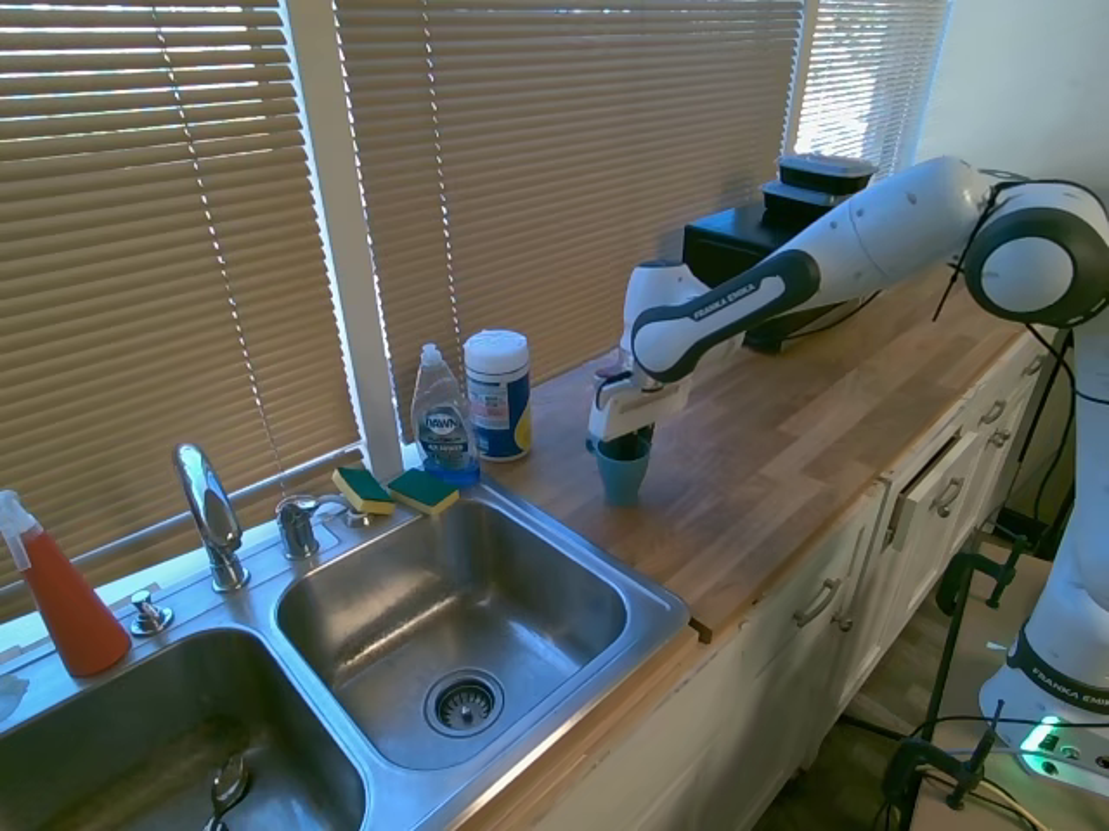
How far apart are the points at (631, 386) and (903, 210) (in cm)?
43.4
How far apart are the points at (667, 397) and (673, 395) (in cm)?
1.3
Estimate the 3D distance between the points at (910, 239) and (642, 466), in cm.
54.2
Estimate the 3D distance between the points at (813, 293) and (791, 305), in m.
0.027
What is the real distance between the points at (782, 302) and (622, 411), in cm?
31.8
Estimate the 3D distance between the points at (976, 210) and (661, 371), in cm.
37.2
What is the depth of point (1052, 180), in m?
0.709
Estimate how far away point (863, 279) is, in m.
0.760
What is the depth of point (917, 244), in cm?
71.2
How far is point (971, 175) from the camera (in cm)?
68.4
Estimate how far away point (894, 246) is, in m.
0.721
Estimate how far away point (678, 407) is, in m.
1.126
